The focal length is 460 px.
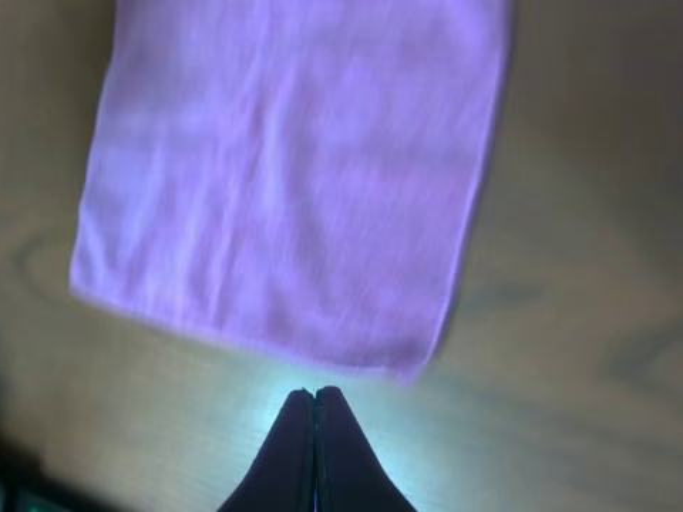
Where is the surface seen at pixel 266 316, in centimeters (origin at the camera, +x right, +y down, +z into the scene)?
(-4.8, 3.8, 29.1)

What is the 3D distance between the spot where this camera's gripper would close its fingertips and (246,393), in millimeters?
213

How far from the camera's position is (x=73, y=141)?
1.170 ft

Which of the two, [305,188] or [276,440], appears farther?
[305,188]

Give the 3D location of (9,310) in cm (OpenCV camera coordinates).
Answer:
(-28.4, 4.7, 37.2)

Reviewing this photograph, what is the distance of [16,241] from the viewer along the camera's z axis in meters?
0.374

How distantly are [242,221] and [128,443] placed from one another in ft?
0.600

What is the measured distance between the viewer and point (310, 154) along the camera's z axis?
0.286 m

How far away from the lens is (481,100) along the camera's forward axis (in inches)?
10.02

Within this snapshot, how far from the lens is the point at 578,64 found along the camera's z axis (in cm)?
24.1

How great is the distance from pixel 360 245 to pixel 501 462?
13.6cm

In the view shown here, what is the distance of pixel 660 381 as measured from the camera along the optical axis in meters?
0.223

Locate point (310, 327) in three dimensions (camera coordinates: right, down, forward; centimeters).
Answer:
(-1.9, 4.4, 28.1)

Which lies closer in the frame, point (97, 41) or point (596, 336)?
point (596, 336)

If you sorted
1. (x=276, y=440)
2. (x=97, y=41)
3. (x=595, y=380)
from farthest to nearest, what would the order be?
(x=97, y=41) > (x=595, y=380) > (x=276, y=440)

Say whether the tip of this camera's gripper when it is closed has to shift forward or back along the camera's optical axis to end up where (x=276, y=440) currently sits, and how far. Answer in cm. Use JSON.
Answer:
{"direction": "back", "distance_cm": 2.5}

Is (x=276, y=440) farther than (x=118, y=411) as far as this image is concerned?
No

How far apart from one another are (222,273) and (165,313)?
55mm

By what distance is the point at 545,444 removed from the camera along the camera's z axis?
236 millimetres

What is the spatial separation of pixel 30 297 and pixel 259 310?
21.8 cm

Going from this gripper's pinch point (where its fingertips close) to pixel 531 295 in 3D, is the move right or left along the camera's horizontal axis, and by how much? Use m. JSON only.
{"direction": "right", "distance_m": 0.103}

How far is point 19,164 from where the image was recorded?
37.7 cm

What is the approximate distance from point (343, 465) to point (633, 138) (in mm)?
235

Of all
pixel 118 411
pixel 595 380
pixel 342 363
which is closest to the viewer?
pixel 595 380

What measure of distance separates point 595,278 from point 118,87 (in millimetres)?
345

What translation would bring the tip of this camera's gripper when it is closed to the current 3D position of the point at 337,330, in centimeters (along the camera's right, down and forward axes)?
(0.4, 1.0, 18.0)

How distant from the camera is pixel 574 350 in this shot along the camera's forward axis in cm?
23.5
